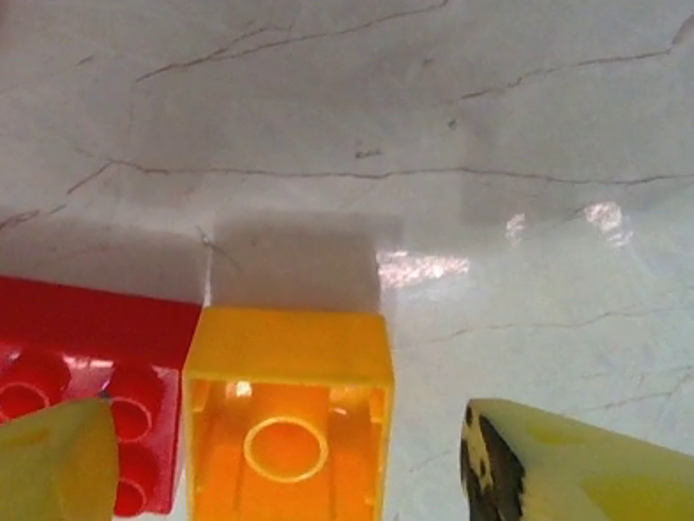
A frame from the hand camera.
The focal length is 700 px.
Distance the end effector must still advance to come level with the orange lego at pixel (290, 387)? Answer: 1.5 cm
